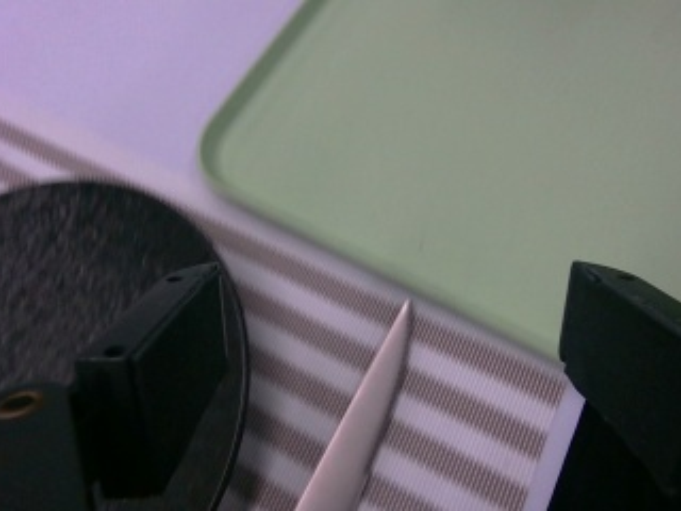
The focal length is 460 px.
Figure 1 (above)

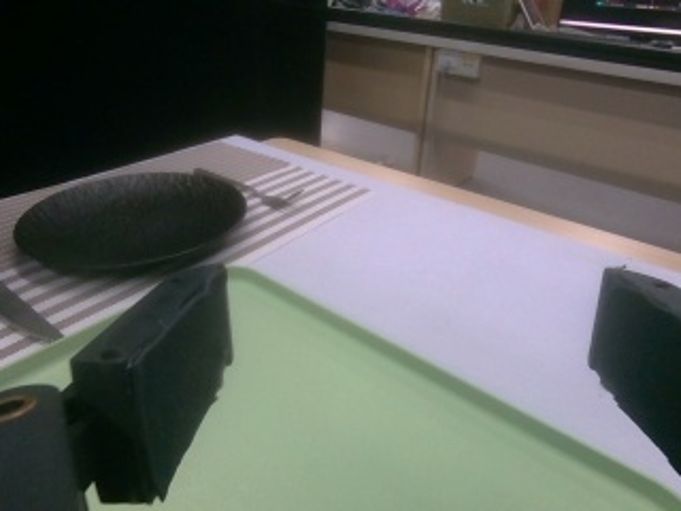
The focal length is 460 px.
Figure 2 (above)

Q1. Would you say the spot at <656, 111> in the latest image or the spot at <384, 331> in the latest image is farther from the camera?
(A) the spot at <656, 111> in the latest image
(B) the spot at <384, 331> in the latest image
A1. A

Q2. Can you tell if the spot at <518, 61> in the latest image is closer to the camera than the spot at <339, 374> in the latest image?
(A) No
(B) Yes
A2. A

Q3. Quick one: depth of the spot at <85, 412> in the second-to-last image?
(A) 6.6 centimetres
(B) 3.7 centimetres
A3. A

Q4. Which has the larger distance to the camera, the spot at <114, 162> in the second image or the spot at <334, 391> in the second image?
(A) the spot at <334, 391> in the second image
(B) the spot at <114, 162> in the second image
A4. B

